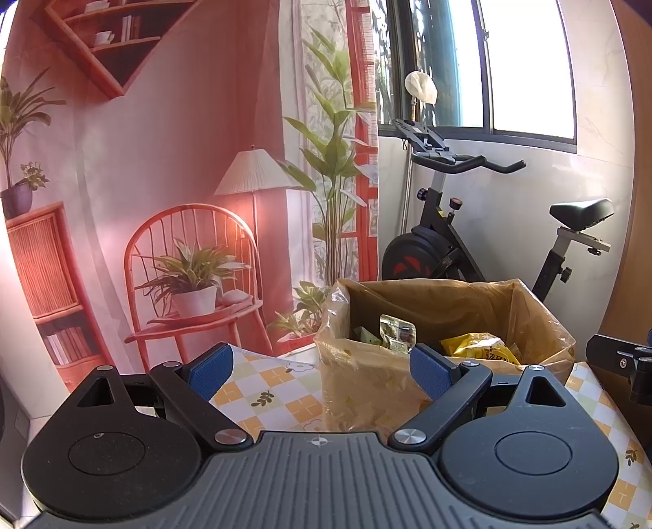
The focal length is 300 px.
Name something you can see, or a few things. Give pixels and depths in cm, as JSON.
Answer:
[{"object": "yellow-and-white checked tabletop", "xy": [261, 391], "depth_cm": 54.3}]

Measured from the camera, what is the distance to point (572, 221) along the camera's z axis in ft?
2.194

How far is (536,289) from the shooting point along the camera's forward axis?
0.864 meters

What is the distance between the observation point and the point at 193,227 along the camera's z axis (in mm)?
776

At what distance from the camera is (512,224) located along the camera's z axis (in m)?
1.143

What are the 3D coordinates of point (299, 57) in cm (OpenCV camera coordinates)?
(-6.4, -67.0, 76.6)

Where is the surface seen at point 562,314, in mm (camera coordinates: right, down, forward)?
(1041, 169, 992)

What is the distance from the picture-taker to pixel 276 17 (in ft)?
2.202

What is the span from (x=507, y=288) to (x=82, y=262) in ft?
3.109

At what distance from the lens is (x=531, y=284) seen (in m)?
1.112

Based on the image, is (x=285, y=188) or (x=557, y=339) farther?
(x=285, y=188)

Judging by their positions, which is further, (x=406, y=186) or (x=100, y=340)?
(x=406, y=186)

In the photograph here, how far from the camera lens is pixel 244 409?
0.496 m

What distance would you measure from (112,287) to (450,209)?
142.0cm

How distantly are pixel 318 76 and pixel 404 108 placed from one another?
0.930 meters

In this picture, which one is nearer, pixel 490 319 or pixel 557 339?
pixel 557 339

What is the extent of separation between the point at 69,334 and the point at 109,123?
1.926 ft

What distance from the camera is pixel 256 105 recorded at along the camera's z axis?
0.755m
